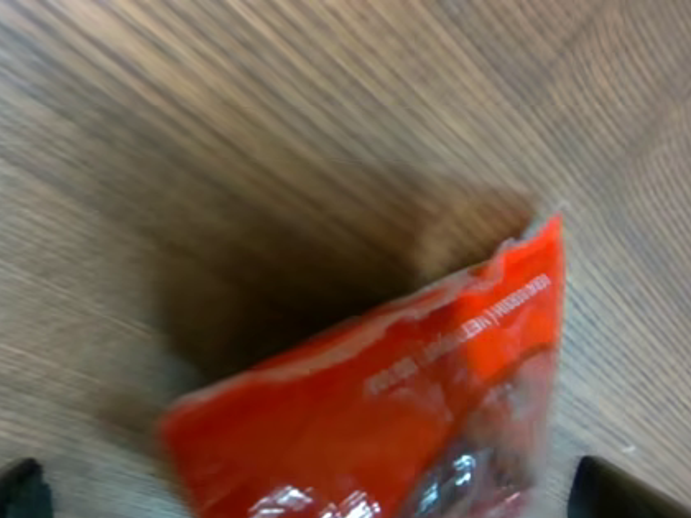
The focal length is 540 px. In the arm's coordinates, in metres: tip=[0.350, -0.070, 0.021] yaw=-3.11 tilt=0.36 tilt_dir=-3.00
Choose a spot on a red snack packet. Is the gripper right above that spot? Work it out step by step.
Red snack packet: pixel (354, 453)
Where the gripper would land: (305, 486)
Error right in the image ≈ 0.005 m
Error up in the image ≈ 0.012 m
Image right, in the arm's axes = (cos(yaw), sin(yaw)) = (cos(-3.11), sin(-3.11)) = (-1.000, -0.032)
Image up, in the arm's axes = (-sin(yaw), cos(yaw)) = (0.032, -1.000)
Move = error right * image right + error up * image up = 0.005 * (-1.000, -0.032) + 0.012 * (0.032, -1.000) = (-0.005, -0.012) m
New position = tip + move = (0.350, -0.070) + (-0.005, -0.012) = (0.345, -0.082) m
Distance to move = sqrt((-0.005)^2 + (-0.012)^2) = 0.013 m
Lined up (within 0.02 m)? 0.013 < 0.02, so yes
